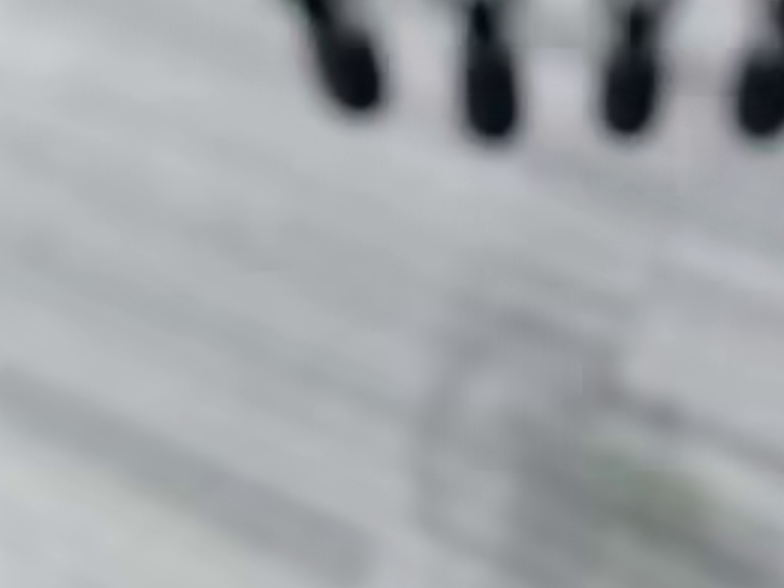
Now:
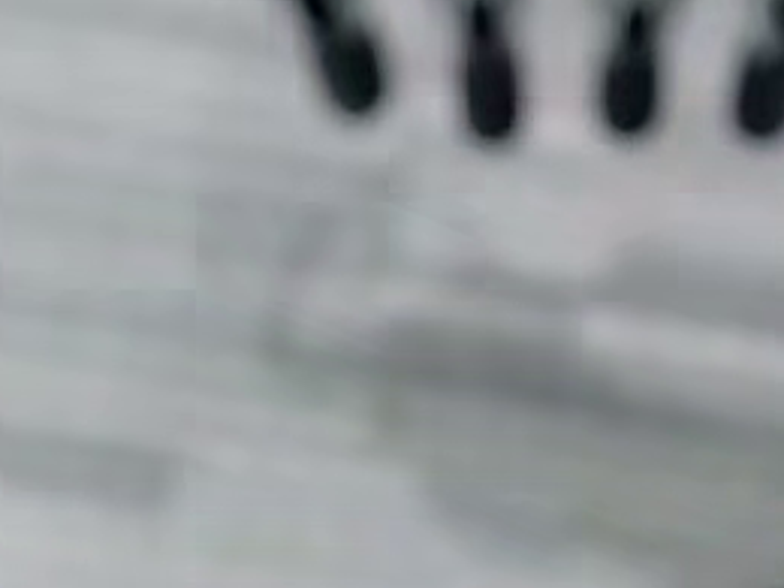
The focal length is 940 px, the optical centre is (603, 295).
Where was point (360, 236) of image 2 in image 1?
[610, 368]
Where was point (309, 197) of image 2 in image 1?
[569, 320]
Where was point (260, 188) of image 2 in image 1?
[526, 303]
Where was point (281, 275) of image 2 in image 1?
[528, 391]
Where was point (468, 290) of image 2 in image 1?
[708, 446]
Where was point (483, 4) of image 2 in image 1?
on the gripper
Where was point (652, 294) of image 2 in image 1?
out of view
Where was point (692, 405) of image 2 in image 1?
out of view
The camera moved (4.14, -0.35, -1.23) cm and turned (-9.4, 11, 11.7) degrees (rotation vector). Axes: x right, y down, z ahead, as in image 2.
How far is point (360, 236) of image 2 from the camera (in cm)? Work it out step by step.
In image 1: (610, 368)
Lens distortion: small
With the camera's turn undone = (610, 368) rotated by (9.4, -11, -11.7) degrees = (427, 230)
Parallax in x = 427 - 360 = 67 px
Pixels from centre = 427 - 603 = -176 px
Depth = (focal length * move right - pixels from centre * move ahead) / parallax = (940 * 4.14 - (-176) * (-1.23)) / 67 = (3891.6 - 216.48) / 67 = 3675.12 / 67 = 54.9 cm
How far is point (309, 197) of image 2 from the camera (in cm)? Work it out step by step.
In image 1: (569, 320)
Lens distortion: small
With the camera's turn undone = (569, 320) rotated by (9.4, -11, -11.7) degrees = (374, 190)
Parallax in x = 374 - 309 = 65 px
Pixels from centre = 374 - 603 = -229 px
Depth = (focal length * move right - pixels from centre * move ahead) / parallax = (940 * 4.14 - (-229) * (-1.23)) / 65 = (3891.6 - 281.67) / 65 = 3609.93 / 65 = 55.5 cm
